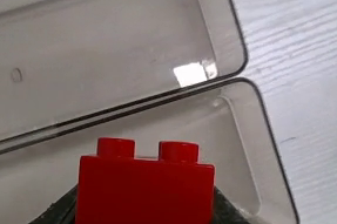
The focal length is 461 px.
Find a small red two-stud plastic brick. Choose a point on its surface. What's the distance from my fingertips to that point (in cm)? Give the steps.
Where the fingertips would meet: pixel (144, 193), depth ≈ 14.9 cm
Small red two-stud plastic brick: pixel (144, 196), depth ≈ 11.8 cm
Ahead = object depth - fingertip depth = 11.8 - 14.9 = -3.1 cm
Right of the fingertips ≈ 0.1 cm
Down from the fingertips ≈ -0.3 cm
Distance = √(ahead² + right² + down²) = √((-3.1)² + 0.1² + (-0.3)²) = 3.1 cm
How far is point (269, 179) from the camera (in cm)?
27.0
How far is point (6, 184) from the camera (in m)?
0.260
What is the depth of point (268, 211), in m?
0.271
